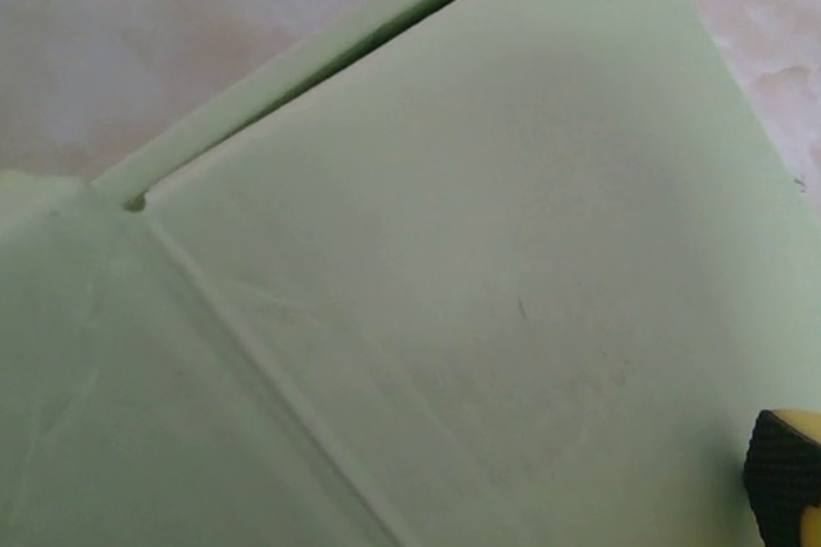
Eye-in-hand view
In camera coordinates, the pale green paper box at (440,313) has a depth of 8.7 centimeters.
Seen from the hand camera, aiming at the pale green paper box calls for a shift up.
With respect to the gripper tips, the lateral displacement of the pale green paper box is 0.1 centimeters left.
